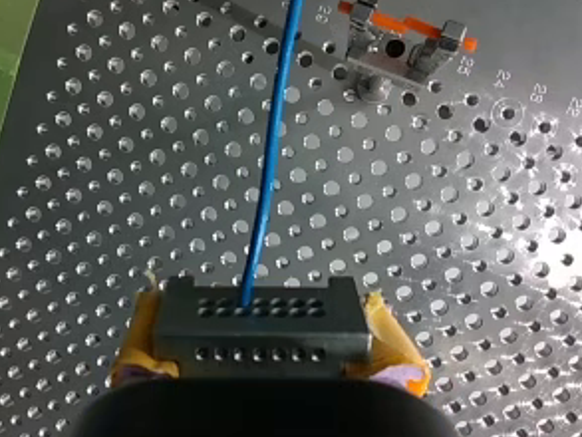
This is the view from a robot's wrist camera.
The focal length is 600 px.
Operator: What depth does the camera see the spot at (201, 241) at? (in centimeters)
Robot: Approximately 34.8 cm
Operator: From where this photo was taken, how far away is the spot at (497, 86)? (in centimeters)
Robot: Approximately 32.5 cm
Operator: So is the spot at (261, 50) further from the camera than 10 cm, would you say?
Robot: Yes
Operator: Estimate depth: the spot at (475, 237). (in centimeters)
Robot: Approximately 33.5 cm
